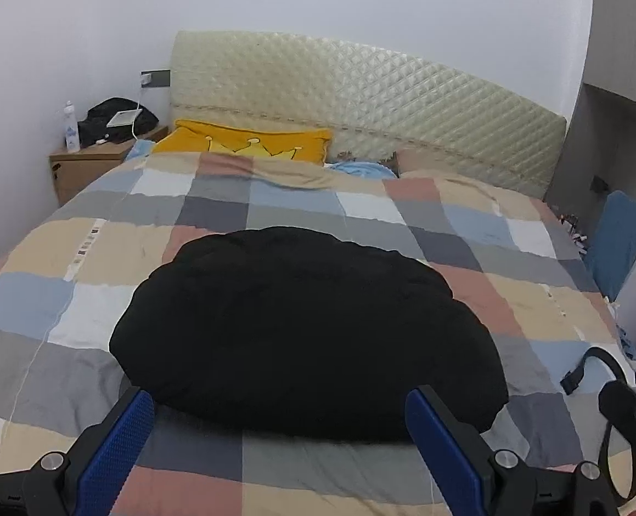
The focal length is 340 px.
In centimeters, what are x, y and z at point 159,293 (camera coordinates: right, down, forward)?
(-19.4, 4.1, 38.3)

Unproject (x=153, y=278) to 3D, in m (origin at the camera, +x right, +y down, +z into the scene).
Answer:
(-0.219, 0.025, 0.413)

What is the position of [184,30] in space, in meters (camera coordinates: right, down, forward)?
(-0.541, -1.027, 1.151)

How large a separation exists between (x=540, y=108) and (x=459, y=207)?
0.72m

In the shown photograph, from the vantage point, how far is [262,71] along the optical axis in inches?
47.04

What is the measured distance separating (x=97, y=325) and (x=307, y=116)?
111.6 centimetres

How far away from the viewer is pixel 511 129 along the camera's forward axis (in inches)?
47.83

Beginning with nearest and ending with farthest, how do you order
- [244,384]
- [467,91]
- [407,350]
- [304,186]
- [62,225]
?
[244,384], [407,350], [62,225], [304,186], [467,91]

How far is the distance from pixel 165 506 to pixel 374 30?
5.093 feet

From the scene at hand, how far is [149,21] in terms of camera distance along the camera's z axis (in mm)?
1120

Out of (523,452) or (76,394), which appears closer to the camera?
(76,394)

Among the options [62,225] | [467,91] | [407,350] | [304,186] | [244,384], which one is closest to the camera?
[244,384]

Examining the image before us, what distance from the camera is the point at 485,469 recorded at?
64 mm

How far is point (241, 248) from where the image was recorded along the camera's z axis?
49.9 cm

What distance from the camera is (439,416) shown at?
0.09m

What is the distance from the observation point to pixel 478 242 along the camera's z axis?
964mm

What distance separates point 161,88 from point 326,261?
4.578ft

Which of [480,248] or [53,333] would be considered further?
[480,248]

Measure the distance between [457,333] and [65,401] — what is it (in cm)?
56.9

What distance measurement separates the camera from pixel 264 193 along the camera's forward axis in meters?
0.96

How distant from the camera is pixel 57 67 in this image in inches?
37.29

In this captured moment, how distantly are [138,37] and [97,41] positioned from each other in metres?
0.24

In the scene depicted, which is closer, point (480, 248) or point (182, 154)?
point (480, 248)
